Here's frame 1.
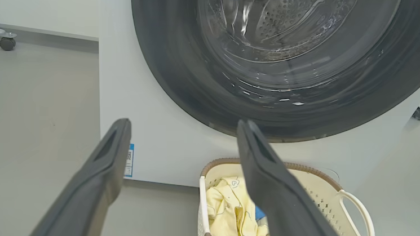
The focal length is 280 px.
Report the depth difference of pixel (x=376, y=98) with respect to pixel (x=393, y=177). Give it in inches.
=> -16.1
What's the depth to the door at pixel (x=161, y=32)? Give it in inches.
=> 15.6
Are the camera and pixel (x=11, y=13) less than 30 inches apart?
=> No.
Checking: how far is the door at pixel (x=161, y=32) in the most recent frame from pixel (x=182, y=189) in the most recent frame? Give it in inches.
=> 16.0
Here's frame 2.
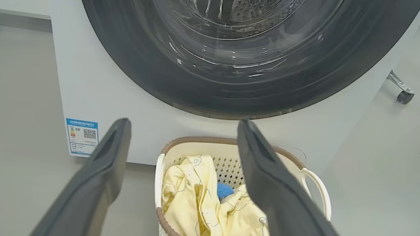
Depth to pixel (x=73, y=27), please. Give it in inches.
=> 16.2
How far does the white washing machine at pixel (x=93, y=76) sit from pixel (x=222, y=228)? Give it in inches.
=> 14.2
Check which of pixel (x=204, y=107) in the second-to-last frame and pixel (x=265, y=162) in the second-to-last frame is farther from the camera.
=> pixel (x=204, y=107) in the second-to-last frame
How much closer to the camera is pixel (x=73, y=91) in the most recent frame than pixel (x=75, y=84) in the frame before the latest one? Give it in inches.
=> 17.0
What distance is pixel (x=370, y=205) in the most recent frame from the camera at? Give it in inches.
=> 28.7
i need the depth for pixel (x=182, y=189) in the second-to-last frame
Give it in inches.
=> 26.6
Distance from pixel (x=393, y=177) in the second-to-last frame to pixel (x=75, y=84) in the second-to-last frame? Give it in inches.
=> 41.4
